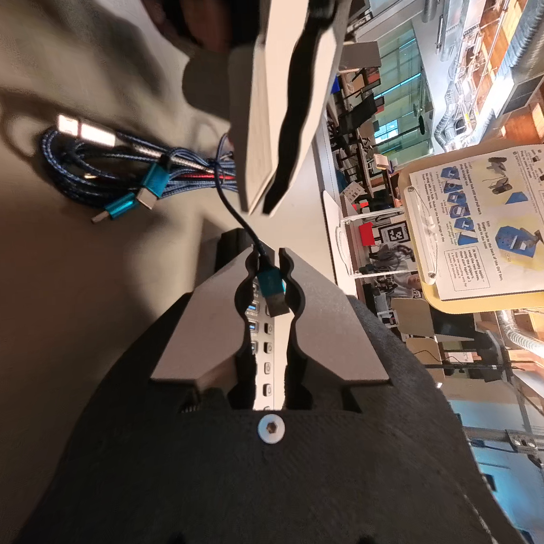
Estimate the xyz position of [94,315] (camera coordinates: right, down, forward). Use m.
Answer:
(-0.078, 0.019, 0.100)

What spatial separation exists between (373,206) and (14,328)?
535.7cm

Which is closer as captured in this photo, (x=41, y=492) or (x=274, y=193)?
(x=41, y=492)

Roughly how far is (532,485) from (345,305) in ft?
26.859

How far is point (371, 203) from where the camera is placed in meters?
4.668

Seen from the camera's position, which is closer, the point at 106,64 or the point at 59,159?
the point at 59,159

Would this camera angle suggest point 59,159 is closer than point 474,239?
Yes

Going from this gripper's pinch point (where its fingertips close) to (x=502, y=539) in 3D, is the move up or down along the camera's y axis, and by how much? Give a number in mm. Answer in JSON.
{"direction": "down", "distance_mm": 61}

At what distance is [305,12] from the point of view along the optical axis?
96 mm

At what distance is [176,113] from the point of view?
0.541 feet

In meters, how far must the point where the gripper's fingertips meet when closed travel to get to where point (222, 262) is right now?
0.037

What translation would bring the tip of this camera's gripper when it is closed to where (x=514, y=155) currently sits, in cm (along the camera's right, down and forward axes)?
(47.9, -21.7, 29.6)

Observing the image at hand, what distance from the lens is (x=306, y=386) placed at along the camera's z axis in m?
0.077

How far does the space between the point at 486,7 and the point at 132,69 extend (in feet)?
23.933

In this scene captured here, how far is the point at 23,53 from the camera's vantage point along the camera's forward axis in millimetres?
96

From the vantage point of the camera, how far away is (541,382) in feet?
13.425

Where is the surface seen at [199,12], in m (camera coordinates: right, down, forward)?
(-0.031, -0.112, 0.099)

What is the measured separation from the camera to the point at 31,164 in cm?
9.2

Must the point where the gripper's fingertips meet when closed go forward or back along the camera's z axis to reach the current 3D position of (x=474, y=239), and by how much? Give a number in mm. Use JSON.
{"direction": "forward", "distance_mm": 291}

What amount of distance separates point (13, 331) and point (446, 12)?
25.739 feet

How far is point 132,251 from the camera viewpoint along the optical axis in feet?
0.393

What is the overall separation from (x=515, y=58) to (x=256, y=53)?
4.785 m

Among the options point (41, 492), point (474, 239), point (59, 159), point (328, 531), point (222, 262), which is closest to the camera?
point (328, 531)

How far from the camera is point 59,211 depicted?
0.316 ft

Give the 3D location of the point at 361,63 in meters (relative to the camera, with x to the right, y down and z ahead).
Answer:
(0.915, -2.121, 2.323)

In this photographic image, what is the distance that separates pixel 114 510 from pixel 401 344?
0.266ft

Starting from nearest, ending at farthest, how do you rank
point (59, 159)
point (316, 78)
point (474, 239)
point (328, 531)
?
point (328, 531) → point (59, 159) → point (316, 78) → point (474, 239)
